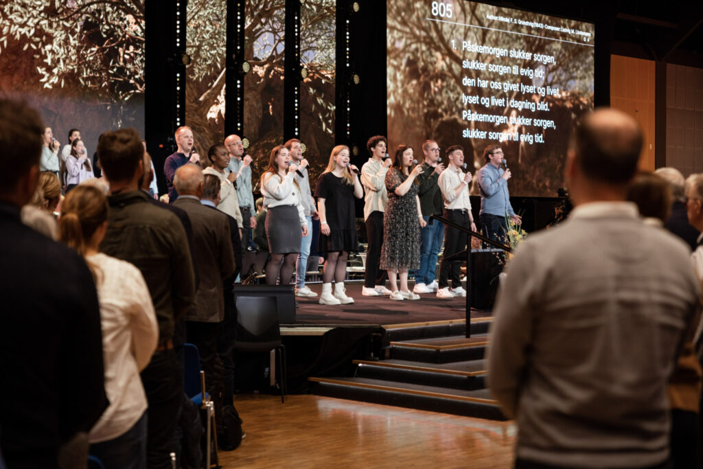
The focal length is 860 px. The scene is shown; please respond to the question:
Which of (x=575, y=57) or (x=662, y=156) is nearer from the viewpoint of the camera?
(x=575, y=57)

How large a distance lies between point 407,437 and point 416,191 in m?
3.39

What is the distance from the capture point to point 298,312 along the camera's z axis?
280 inches

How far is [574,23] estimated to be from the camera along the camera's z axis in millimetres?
12648

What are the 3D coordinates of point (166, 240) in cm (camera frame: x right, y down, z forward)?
(-60, 2, 280)

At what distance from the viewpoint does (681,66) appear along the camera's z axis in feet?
53.3

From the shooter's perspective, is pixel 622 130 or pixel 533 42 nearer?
pixel 622 130

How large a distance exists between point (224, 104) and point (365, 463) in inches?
238

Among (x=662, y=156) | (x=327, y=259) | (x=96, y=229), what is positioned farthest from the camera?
(x=662, y=156)

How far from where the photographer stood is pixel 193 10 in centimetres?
930

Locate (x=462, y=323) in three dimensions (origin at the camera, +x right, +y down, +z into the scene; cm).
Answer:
(88, 71, 687)

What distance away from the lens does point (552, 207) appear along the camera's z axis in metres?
12.7

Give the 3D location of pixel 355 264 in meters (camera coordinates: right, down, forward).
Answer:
(0.05, 0.38, 10.95)

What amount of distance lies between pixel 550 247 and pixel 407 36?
9428 millimetres

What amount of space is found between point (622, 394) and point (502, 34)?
1064 cm

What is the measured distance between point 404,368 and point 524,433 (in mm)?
4674

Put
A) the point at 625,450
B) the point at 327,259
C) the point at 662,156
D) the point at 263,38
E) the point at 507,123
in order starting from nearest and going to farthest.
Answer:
the point at 625,450
the point at 327,259
the point at 263,38
the point at 507,123
the point at 662,156

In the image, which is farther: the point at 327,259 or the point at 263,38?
the point at 263,38

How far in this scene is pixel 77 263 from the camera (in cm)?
151

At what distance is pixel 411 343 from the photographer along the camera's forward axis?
20.9ft

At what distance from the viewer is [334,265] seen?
786 cm

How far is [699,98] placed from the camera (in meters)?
16.6

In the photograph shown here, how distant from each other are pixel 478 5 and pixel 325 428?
7.58 metres
